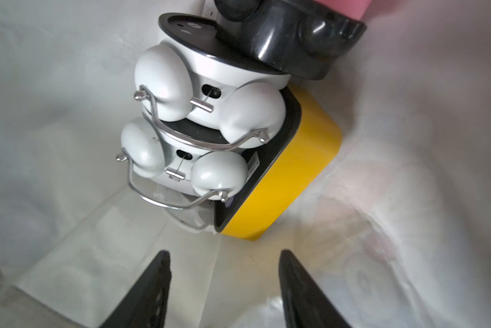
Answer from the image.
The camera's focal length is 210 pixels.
Question: how much do we shift the wrist sideways to center the fingers on the yellow clock near (284, 180)
Roughly is fine. Reply in plain English.
Answer: Close to 5 centimetres right.

